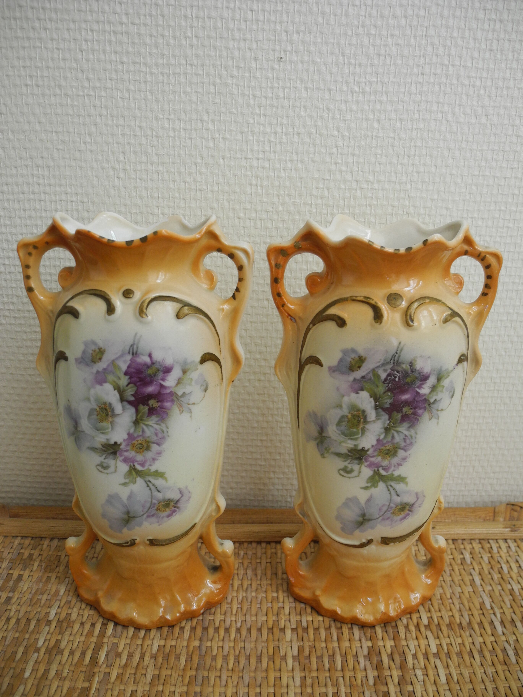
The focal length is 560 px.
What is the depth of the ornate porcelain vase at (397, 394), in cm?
33.5
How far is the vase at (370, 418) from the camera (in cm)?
33.5
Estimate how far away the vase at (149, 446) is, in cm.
33.1
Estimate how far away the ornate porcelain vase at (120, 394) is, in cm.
33.1
